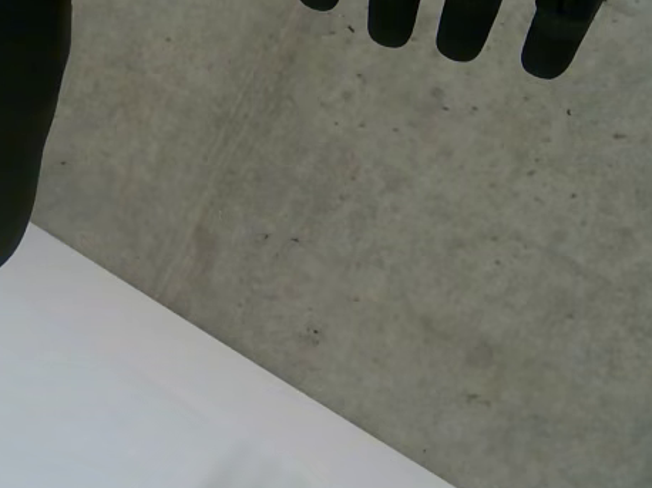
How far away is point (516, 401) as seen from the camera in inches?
26.45

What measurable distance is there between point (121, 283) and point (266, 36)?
1.239 ft

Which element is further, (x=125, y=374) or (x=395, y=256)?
(x=395, y=256)

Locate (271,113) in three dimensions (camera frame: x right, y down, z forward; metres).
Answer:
(-0.069, -0.164, 0.696)

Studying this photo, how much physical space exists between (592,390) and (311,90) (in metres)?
0.478

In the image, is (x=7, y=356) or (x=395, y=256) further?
(x=395, y=256)

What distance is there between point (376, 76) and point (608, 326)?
388mm

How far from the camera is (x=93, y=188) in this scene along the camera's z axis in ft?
2.485

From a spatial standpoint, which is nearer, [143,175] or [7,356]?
[7,356]

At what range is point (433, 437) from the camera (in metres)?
0.696

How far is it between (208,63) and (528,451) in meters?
0.614

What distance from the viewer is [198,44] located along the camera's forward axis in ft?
2.314

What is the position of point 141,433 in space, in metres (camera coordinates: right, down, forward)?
(-0.160, 0.164, 0.481)

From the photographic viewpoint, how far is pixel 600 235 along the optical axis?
0.635m

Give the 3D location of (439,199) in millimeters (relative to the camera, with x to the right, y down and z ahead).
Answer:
(132, -52, 666)

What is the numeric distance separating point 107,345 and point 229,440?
0.166m

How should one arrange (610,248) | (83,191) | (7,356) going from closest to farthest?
(7,356), (610,248), (83,191)

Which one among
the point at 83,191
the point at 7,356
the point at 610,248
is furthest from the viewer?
the point at 83,191

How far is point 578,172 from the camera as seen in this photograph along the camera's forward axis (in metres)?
0.633

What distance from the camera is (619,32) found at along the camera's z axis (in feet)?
2.000

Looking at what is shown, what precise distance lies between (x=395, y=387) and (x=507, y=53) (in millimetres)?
414

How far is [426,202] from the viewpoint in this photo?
66.9cm

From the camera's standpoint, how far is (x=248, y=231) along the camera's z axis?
71.8cm
